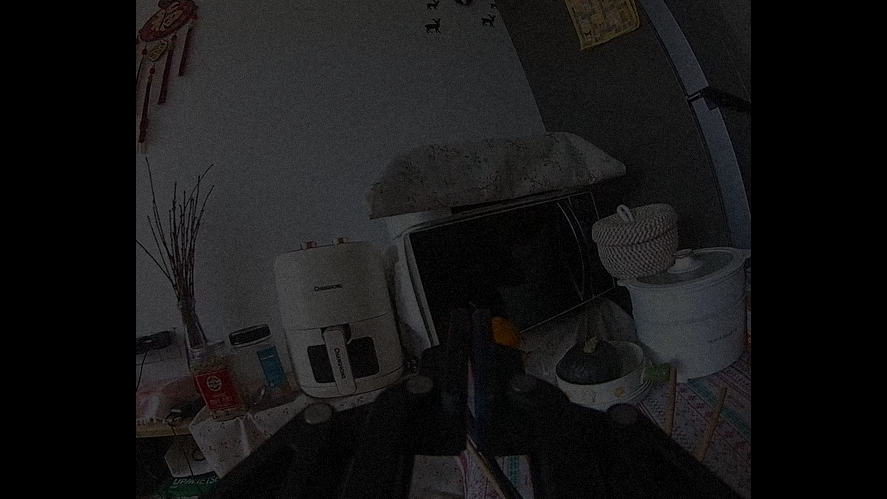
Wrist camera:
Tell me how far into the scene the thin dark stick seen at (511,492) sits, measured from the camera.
~17.3cm.

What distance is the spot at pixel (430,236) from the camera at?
~57.5cm.

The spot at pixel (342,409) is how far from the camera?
~54.0cm.

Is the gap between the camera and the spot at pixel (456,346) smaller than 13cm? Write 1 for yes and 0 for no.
1

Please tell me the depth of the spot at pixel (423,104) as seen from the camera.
~95.4cm.

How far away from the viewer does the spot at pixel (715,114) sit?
~47.8cm.

